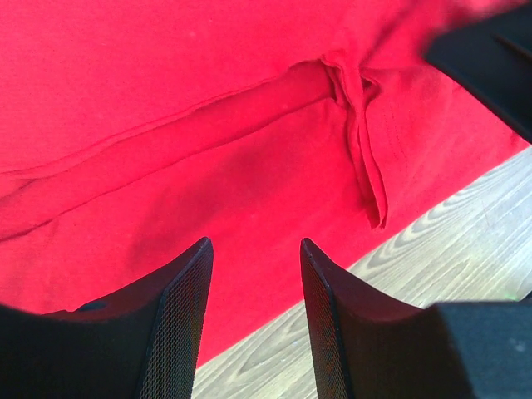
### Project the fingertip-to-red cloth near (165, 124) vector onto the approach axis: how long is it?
Close to 5.8 centimetres.

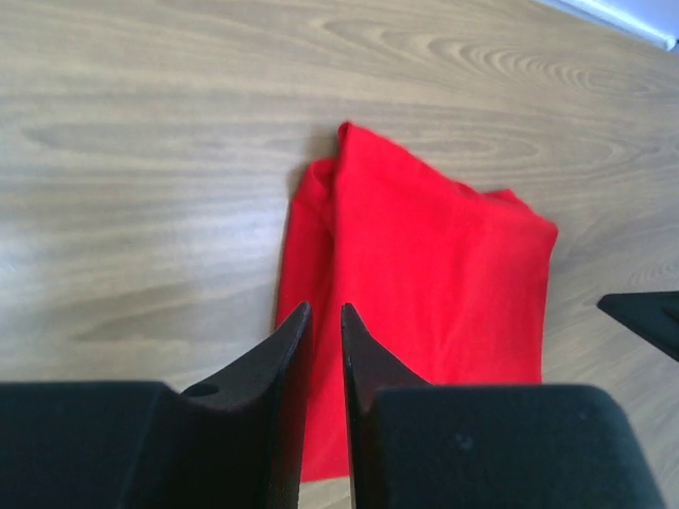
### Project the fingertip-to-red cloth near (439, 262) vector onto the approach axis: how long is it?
Close to 10.5 centimetres.

